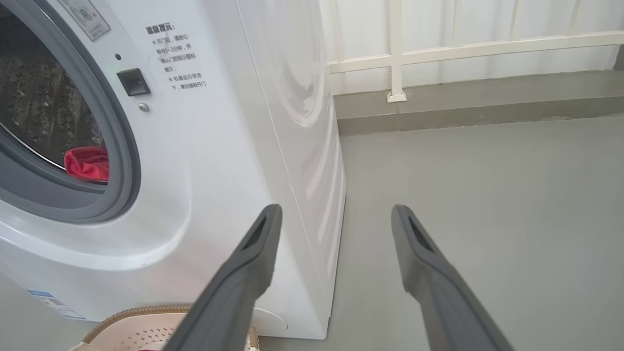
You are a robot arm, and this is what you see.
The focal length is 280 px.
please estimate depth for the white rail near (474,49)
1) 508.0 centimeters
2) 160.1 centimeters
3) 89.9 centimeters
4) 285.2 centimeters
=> 3) 89.9 centimeters
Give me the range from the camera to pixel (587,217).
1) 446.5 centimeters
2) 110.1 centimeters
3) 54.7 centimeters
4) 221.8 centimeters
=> 3) 54.7 centimeters
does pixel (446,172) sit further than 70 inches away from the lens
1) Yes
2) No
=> 2) No
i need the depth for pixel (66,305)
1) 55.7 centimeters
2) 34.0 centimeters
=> 1) 55.7 centimeters
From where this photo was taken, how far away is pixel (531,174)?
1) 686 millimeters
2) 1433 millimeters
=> 1) 686 millimeters
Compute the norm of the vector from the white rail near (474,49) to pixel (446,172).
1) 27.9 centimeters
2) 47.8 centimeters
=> 2) 47.8 centimeters
